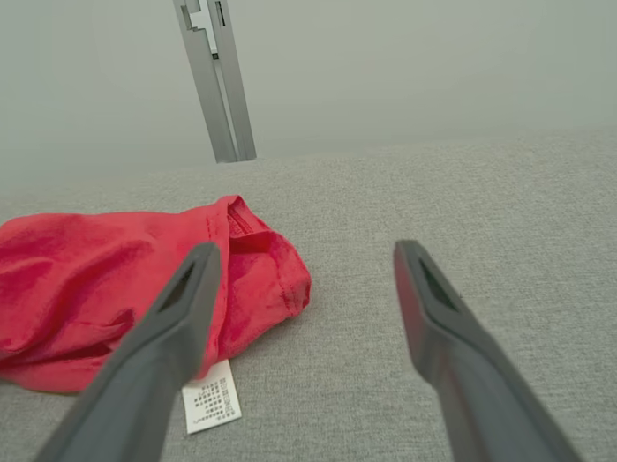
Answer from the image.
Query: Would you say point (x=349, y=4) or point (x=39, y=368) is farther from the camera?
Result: point (x=349, y=4)
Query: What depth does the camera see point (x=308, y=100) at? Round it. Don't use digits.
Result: seventy-two centimetres
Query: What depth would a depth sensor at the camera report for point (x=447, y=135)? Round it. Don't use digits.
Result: seventy-four centimetres
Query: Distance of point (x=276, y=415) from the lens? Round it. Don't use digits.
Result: twenty-one centimetres
